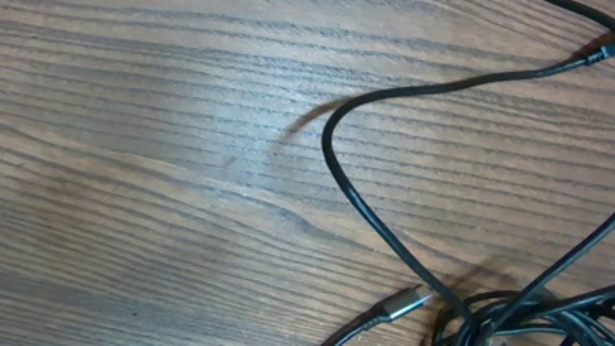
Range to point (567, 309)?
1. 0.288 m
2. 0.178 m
1.
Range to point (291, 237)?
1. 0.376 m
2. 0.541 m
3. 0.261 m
3.
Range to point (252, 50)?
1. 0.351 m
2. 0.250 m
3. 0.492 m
2.
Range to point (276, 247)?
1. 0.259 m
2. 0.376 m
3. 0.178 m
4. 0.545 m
1.
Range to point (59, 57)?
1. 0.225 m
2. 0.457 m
1.
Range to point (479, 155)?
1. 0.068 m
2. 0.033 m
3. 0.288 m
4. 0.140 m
3.
